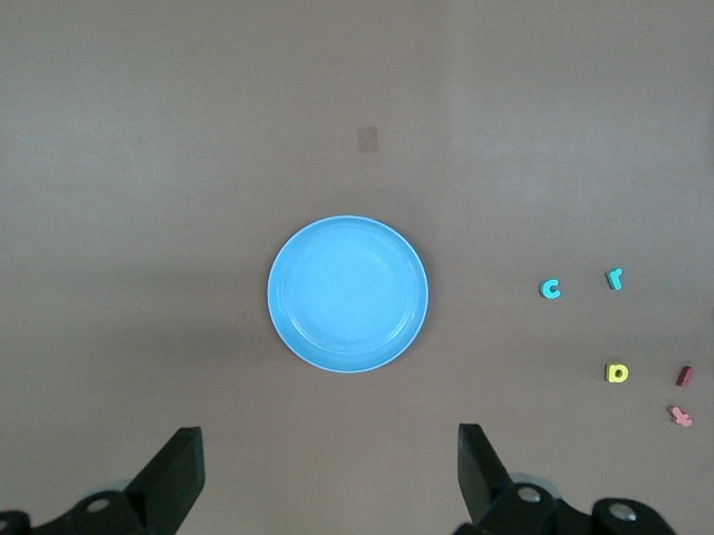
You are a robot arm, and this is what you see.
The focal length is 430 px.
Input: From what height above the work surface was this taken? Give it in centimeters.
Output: 54.7 cm.
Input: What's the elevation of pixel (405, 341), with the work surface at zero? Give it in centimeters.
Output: 2.1 cm.
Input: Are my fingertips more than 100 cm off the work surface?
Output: No.
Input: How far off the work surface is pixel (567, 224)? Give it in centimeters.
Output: 0.0 cm.
